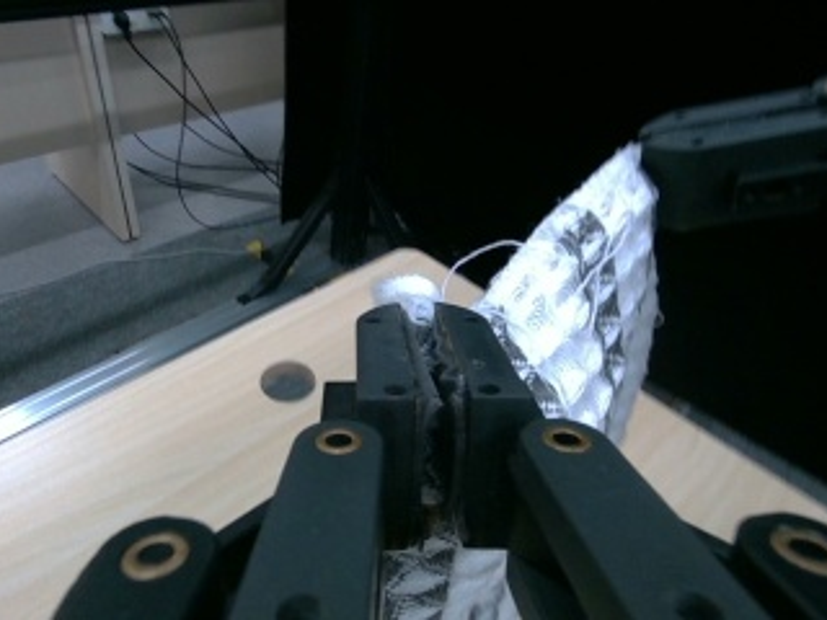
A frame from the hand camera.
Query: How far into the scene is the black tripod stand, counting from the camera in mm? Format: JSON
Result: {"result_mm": 1443}
